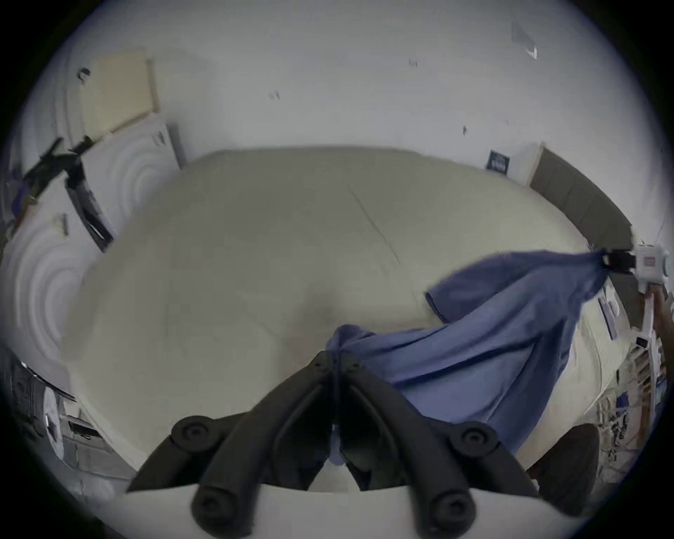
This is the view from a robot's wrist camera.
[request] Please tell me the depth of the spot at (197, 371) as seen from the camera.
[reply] About 21.1 centimeters.
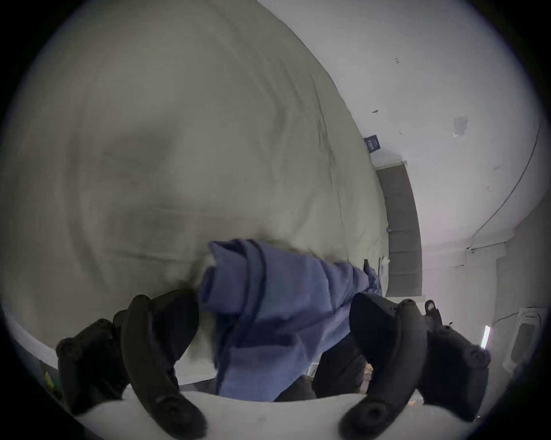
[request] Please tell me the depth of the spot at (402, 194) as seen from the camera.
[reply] About 105.6 centimeters.
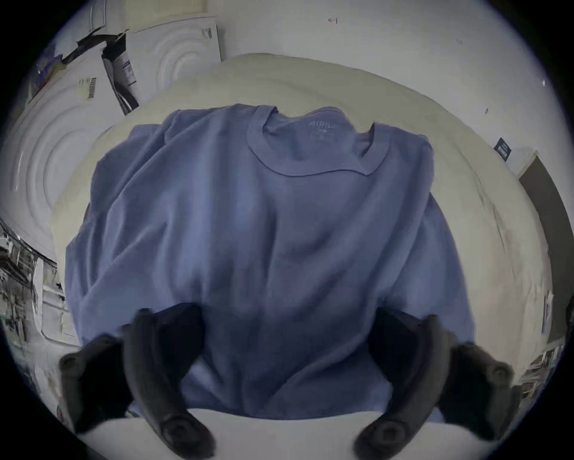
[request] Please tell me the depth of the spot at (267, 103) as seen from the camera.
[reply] About 19.5 centimeters.
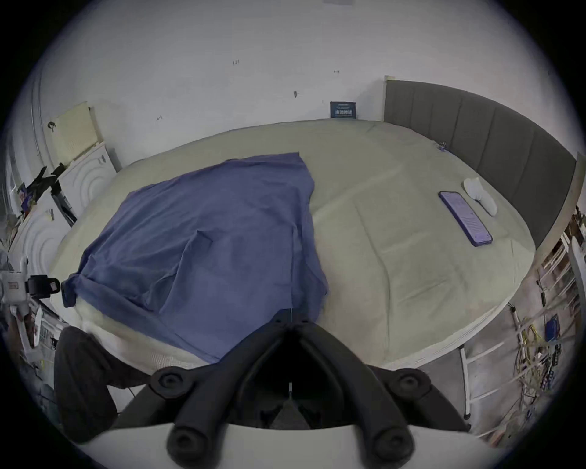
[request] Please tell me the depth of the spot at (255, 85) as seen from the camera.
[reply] About 78.8 centimeters.
